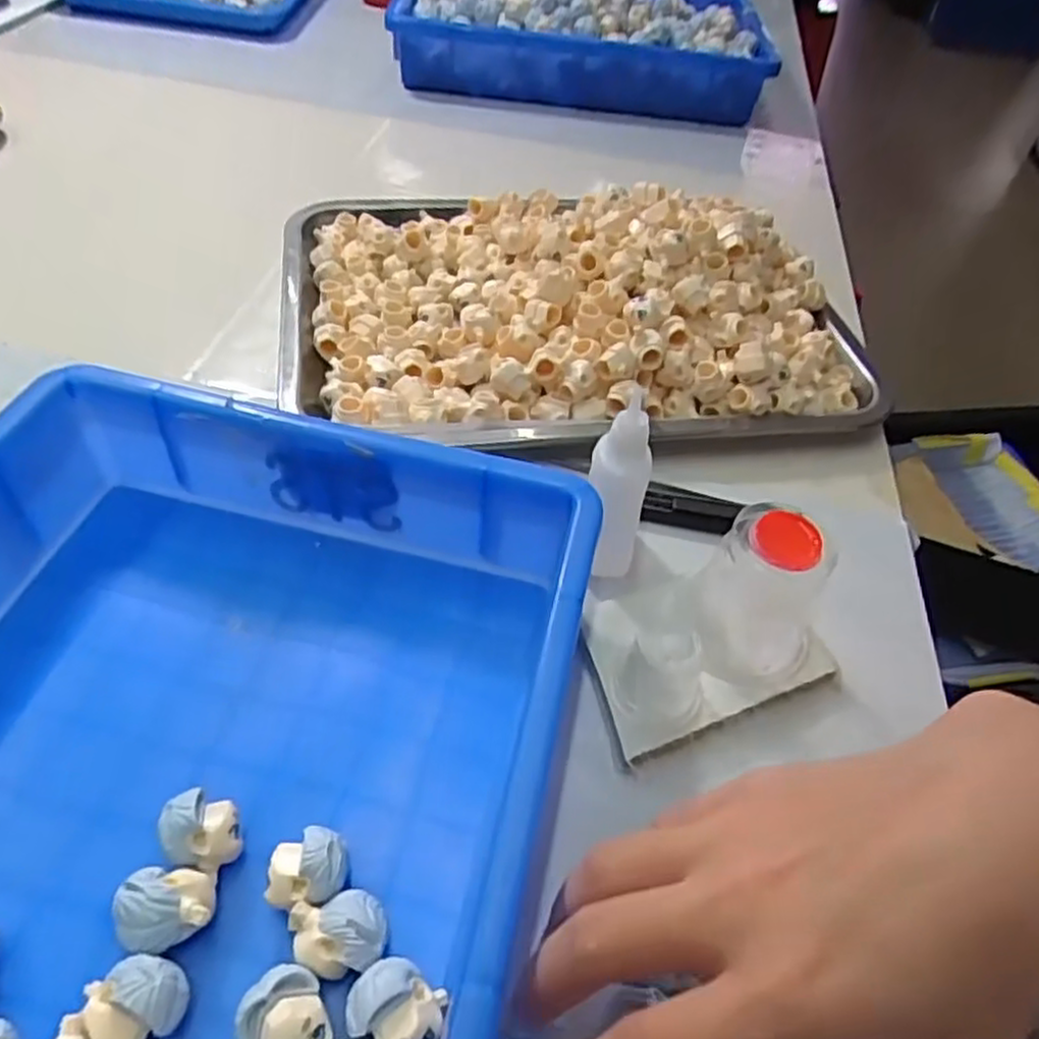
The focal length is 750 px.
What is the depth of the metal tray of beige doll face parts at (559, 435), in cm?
46.8
